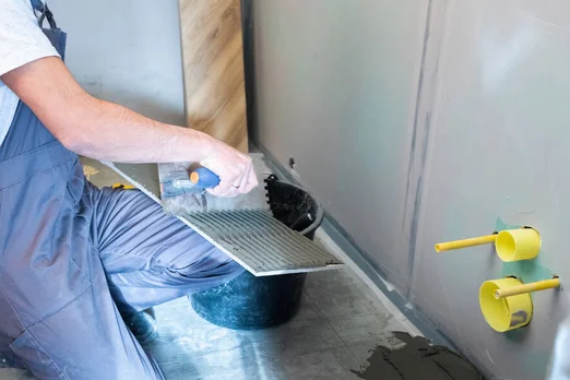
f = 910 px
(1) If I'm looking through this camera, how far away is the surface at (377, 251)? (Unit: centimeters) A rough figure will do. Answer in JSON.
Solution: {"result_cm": 243}
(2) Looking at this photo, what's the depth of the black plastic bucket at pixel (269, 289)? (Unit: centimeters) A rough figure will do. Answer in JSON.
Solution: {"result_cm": 219}
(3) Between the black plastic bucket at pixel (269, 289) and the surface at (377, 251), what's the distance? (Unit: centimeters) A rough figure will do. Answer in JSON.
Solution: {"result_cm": 39}
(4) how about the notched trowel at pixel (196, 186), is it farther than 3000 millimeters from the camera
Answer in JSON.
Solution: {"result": false}
